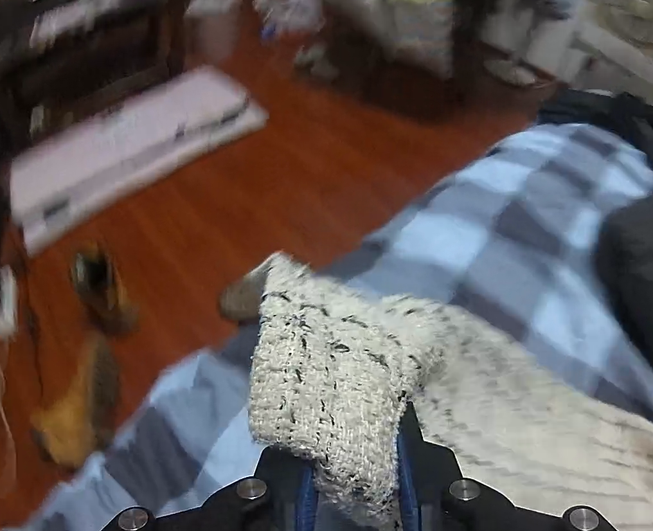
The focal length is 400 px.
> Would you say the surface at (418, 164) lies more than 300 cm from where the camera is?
No.
